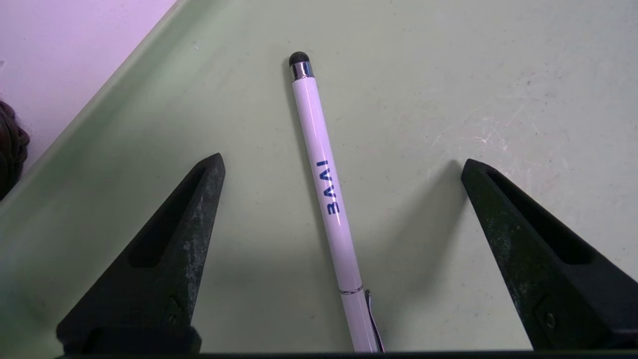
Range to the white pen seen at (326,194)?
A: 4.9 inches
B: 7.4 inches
A
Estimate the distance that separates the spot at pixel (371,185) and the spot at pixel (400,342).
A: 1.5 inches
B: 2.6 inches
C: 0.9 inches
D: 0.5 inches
B
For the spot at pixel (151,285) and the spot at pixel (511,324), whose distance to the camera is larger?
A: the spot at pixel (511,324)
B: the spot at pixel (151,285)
A
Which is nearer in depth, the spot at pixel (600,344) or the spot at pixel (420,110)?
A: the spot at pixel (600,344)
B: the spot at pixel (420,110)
A
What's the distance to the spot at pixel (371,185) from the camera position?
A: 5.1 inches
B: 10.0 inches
A
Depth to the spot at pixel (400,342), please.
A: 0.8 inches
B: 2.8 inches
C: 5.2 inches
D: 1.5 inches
C
